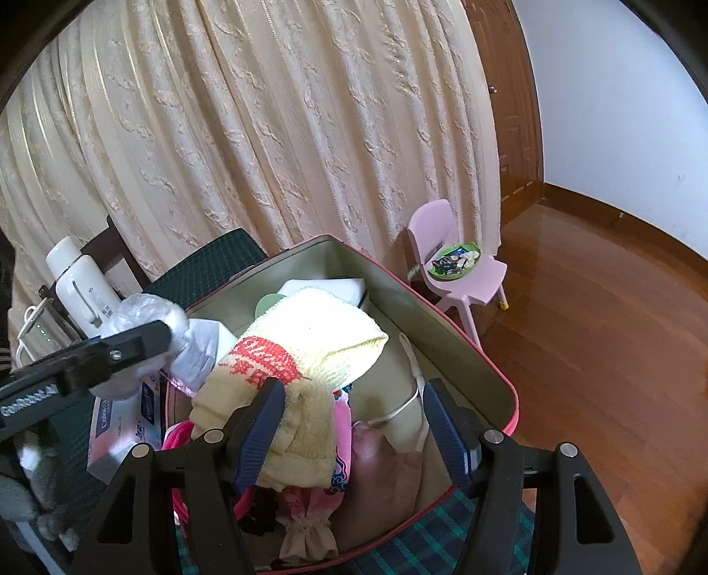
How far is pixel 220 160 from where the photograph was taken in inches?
23.06

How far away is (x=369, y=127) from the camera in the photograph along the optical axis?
707mm

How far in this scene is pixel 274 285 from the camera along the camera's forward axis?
28.0cm

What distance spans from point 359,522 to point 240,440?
3.50 inches

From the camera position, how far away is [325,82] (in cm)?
59.5

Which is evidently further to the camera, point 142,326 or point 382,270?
point 382,270

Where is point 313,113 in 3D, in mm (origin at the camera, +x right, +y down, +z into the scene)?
(-109, -517, 575)

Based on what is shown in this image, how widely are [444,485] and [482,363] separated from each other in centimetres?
7.0

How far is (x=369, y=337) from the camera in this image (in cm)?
15.7

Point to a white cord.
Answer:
(417, 373)

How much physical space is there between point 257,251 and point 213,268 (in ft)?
0.314

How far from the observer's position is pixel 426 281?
0.974 meters

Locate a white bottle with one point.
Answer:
(80,283)

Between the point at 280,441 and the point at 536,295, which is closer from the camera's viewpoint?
the point at 280,441

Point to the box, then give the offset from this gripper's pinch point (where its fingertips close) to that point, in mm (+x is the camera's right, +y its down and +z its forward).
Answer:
(465, 350), offset (56, -16, 4)

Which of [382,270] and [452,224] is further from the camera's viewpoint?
[452,224]

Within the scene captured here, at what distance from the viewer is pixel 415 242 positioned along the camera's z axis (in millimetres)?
870

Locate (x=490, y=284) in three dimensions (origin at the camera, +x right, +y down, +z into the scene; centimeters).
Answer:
(49.0, -9.7, 90.3)

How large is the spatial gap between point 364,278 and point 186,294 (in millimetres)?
341

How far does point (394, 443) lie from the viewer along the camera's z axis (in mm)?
150
